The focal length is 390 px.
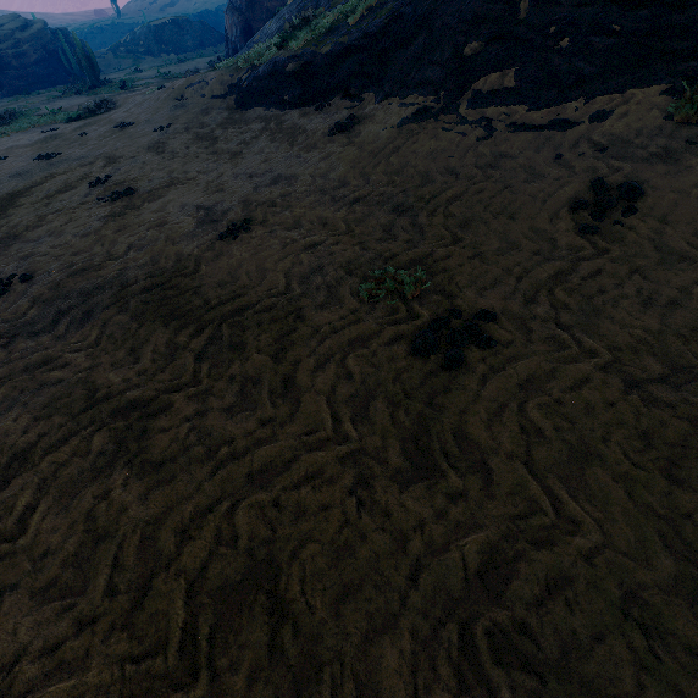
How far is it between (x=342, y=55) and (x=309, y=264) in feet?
26.5

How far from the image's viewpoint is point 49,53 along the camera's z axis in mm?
32616

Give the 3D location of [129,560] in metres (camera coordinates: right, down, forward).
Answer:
(-1.20, 1.16, 2.19)

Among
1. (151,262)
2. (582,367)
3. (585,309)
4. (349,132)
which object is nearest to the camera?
(582,367)

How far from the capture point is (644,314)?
3152 mm

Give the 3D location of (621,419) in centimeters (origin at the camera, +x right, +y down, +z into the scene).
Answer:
(174, 44, 250)

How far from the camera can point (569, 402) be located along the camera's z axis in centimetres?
264

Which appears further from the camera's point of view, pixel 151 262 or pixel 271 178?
pixel 271 178

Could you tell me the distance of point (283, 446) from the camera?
8.80 feet

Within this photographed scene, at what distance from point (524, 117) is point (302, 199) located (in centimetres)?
346

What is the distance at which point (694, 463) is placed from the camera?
2249 millimetres

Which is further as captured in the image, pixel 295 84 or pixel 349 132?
pixel 295 84

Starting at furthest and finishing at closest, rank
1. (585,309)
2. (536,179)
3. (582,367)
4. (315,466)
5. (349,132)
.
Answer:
(349,132) → (536,179) → (585,309) → (582,367) → (315,466)

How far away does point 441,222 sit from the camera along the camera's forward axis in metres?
4.69

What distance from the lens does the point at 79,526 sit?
2366mm

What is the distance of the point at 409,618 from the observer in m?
1.88

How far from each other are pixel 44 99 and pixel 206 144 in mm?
24274

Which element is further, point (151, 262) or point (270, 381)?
point (151, 262)

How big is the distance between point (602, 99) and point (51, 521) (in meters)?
7.33

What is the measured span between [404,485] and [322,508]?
1.67 ft

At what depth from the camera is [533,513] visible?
2.17m

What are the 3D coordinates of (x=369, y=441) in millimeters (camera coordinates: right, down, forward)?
(135, 613, 2641)

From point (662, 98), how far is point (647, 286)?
3.23 meters
